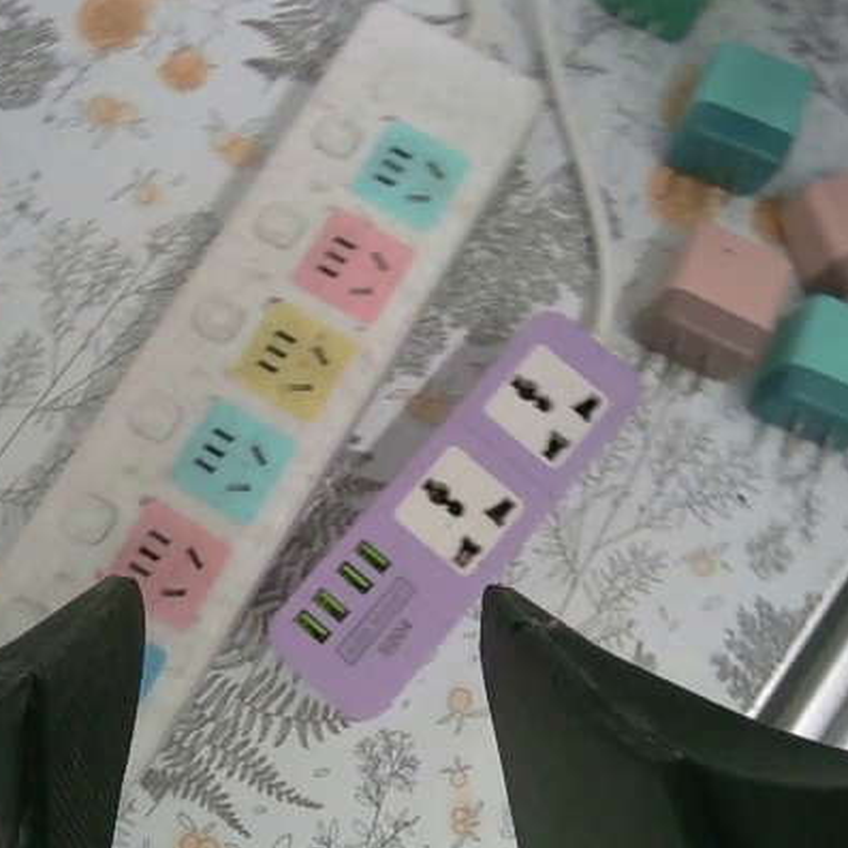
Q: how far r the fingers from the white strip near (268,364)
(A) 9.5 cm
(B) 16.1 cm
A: (B)
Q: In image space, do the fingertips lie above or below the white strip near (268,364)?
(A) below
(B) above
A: (A)
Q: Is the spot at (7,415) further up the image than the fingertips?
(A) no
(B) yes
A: (B)
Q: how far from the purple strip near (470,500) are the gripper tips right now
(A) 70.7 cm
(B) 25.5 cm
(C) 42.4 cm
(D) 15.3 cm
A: (D)
